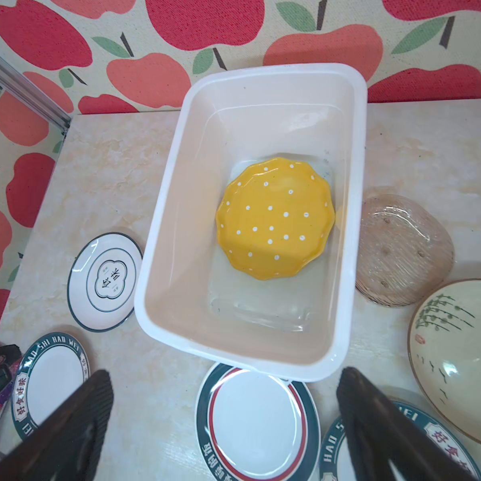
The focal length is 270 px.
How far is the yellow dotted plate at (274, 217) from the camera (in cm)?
43.7
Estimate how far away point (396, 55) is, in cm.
41.7
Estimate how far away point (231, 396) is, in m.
0.419
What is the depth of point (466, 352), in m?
0.350
